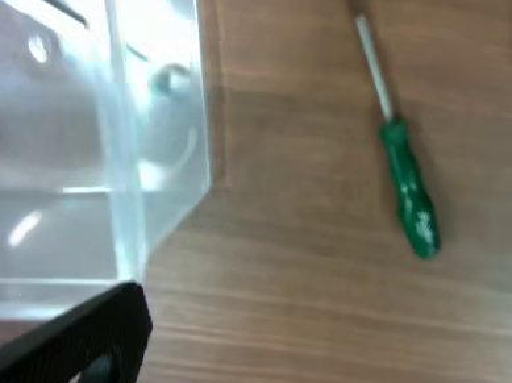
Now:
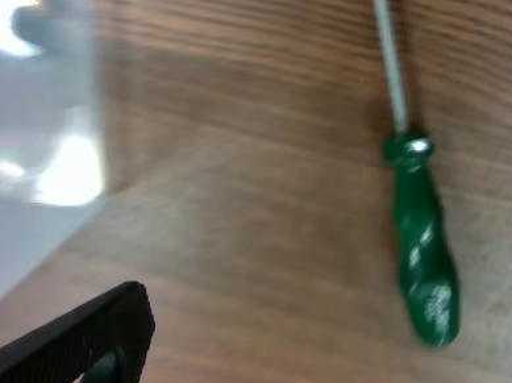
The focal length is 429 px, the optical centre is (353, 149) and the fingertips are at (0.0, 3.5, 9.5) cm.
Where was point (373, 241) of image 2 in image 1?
[380, 196]
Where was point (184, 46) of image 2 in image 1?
[256, 87]
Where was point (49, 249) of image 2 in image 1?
[172, 226]
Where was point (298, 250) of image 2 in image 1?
[332, 208]
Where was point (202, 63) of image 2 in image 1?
[267, 95]
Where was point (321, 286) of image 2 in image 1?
[349, 231]
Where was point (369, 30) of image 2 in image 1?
[364, 66]
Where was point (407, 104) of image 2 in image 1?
[390, 104]
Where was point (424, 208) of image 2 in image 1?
[408, 166]
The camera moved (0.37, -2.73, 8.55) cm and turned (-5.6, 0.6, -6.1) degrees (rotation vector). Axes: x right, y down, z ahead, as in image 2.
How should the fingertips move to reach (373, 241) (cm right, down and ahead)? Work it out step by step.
In image 1: (380, 196)
Lens distortion: small
With the camera's turn undone = (380, 196) rotated by (5.6, -0.6, 6.1) degrees = (372, 156)
Parallax in y = 156 - 241 = -85 px
Pixels from centre = 156 - 149 = 7 px
Depth = (focal length · move down - pixels from centre · move ahead) / parallax = (429 · (-2.73) - 7 · 8.55) / (-85) = (-1171.17 - 59.85) / (-85) = -1231.02 / (-85) = 14.5 cm
Right of the camera = (x - centre x) · depth / focal length = (373 - 353) · 14.5 / 429 = 0.7 cm
Down from the camera = (y - centre y) · depth / focal length = (241 - 149) · 14.5 / 429 = 3.1 cm
Offset = (right, down, depth) - fingertips = (0.7, 3.1, 14.5) - (0.0, 3.5, 9.5) = (0.7, -0.4, 5.0) cm
Would the fingertips close on that exact spot? no
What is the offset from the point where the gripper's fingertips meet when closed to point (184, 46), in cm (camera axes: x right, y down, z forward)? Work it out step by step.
In image 1: (256, 87)
Lens distortion: small
With the camera's turn undone = (256, 87) rotated by (5.6, -0.6, 6.1) degrees = (259, 33)
Parallax in x = 259 - 184 = 75 px
Pixels from centre = 259 - 353 = -94 px
Depth = (focal length · move right - pixels from centre · move ahead) / parallax = (429 · 0.37 - (-94) · 8.55) / 75 = (158.73 - (-803.7)) / 75 = 962.43 / 75 = 12.8 cm
Right of the camera = (x - centre x) · depth / focal length = (184 - 353) · 12.8 / 429 = -5.0 cm
Down from the camera = (y - centre y) · depth / focal length = (46 - 149) · 12.8 / 429 = -3.1 cm
Offset = (right, down, depth) - fingertips = (-5.0, -3.1, 12.8) - (0.0, 3.5, 9.5) = (-5.0, -6.6, 3.3) cm
Would the fingertips close on that exact spot? no
